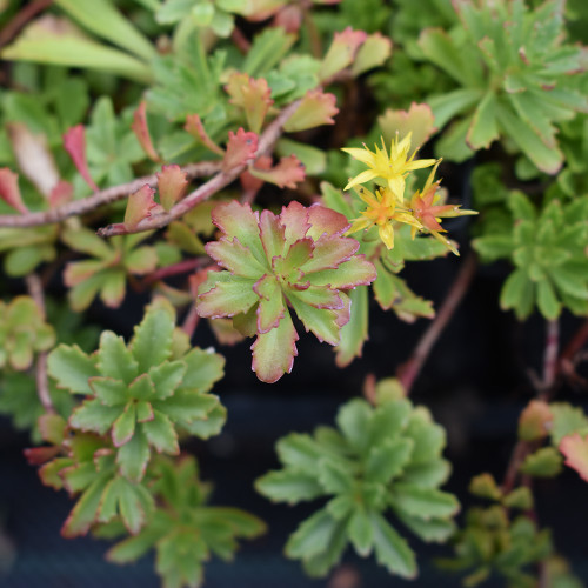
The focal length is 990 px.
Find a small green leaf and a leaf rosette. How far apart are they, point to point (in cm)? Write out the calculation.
Small green leaf: pixel (354, 327), depth: about 19.6 cm
Leaf rosette: pixel (365, 486), depth: about 22.5 cm
Gap across the image: about 3.7 cm
Depth gap = 22.5 - 19.6 = 2.9 cm
Distance = sqrt(gap across the image^2 + depth gap^2) = sqrt(3.7^2 + 2.9^2) = 4.7 cm
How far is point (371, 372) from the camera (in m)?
0.288
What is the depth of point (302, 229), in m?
0.174
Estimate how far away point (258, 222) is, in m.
0.178
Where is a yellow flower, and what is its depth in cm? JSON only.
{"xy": [388, 165], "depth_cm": 16.9}
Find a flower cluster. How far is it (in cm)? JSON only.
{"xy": [394, 193], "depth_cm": 16.7}
